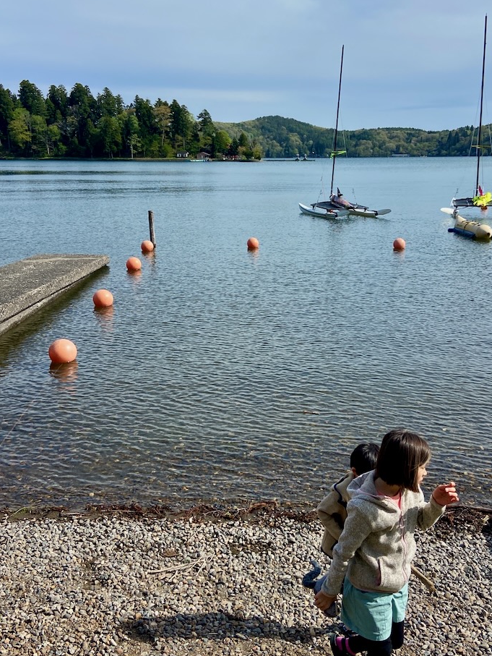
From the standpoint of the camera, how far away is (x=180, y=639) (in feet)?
18.1

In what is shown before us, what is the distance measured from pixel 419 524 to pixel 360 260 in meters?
27.3

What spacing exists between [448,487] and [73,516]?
5.60m

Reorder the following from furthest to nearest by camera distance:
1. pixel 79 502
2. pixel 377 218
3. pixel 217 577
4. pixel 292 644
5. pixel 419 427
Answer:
pixel 377 218, pixel 419 427, pixel 79 502, pixel 217 577, pixel 292 644

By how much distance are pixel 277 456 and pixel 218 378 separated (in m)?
3.93

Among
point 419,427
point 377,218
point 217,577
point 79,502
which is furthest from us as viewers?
point 377,218

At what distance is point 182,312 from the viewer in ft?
66.2

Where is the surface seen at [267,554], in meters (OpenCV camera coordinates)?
(0.24, 2.50, 6.90)

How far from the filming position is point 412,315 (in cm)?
1933

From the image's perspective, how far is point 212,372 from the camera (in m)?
14.0

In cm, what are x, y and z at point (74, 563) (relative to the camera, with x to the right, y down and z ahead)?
(-185, 255, 684)

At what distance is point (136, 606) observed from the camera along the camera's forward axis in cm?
599

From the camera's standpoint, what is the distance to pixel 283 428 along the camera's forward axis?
1089 cm

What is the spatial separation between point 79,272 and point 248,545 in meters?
20.2

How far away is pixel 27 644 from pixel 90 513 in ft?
8.85

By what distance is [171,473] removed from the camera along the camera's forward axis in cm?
946

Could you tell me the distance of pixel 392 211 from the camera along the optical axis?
5756 centimetres

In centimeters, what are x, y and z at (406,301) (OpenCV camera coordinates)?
(553, -90, 2136)

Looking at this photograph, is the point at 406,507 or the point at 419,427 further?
the point at 419,427

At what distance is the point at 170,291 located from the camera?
23.7 metres

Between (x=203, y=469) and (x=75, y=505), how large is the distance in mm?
1955

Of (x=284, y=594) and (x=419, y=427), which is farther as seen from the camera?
(x=419, y=427)

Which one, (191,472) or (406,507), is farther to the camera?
(191,472)
